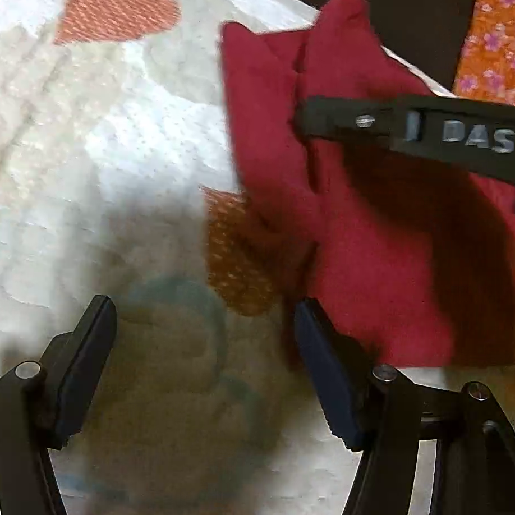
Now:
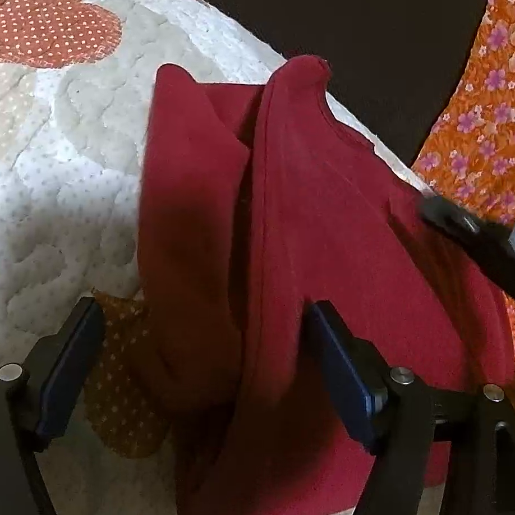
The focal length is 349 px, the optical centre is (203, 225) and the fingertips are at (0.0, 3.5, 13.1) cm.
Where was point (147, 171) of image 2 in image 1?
[227, 101]
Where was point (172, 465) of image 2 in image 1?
[280, 327]
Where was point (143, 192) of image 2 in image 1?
[228, 116]
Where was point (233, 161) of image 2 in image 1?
[294, 86]
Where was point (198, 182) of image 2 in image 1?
[271, 104]
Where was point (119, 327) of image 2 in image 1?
[226, 213]
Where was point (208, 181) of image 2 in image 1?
[279, 102]
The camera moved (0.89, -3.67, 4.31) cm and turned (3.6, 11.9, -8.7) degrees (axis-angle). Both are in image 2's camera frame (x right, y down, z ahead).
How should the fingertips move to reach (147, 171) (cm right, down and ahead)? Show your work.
Match in image 1: (227, 101)
Lens distortion: too large to triangulate
Depth by eye: about 14.9 cm
Right of the camera = (x - centre x) * depth / focal length = (147 - 203) * 14.9 / 349 = -2.4 cm
Down from the camera = (y - centre y) * depth / focal length = (171 - 225) * 14.9 / 349 = -2.3 cm
From the fingertips = (right, down, depth) - fingertips = (-2.4, -2.3, 14.9) - (0.0, 3.5, 13.1) = (-2.4, -5.8, 1.8) cm
If I closed now, would that point be between the fingertips? no
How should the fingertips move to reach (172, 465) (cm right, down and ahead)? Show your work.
Match in image 1: (280, 327)
Lens distortion: too large to triangulate
Depth by eye: about 11.3 cm
Right of the camera: about -1.2 cm
Down from the camera: about 9.4 cm
From the fingertips = (right, down, depth) - fingertips = (-1.2, 9.4, 11.3) - (0.0, 3.5, 13.1) = (-1.2, 5.9, -1.8) cm
If I closed now, would that point be between the fingertips? no
